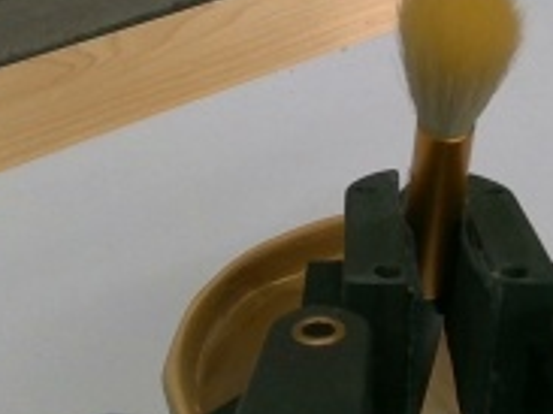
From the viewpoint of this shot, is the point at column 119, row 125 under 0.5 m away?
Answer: Yes
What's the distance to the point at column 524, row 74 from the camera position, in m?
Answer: About 0.300 m
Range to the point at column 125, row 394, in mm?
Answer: About 218 mm
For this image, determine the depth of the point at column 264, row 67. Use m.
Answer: About 0.346 m
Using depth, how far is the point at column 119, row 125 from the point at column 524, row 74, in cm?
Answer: About 19.6 cm
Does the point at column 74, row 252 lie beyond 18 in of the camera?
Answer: No
